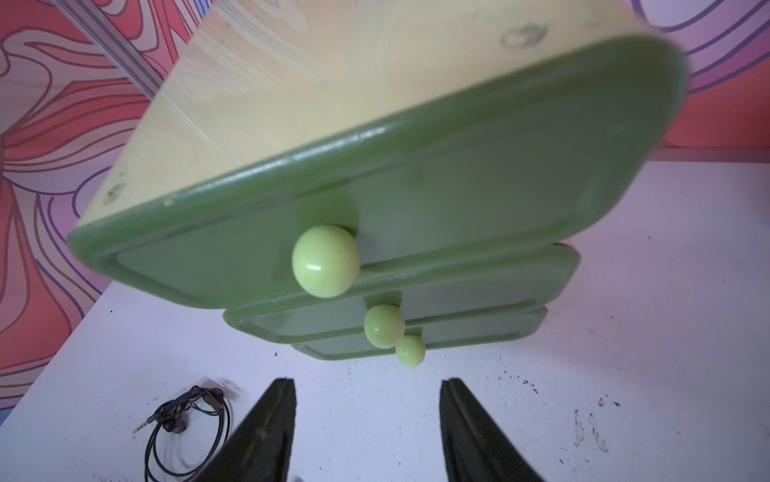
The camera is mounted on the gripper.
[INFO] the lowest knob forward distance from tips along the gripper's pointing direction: 9 cm
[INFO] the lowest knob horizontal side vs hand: right
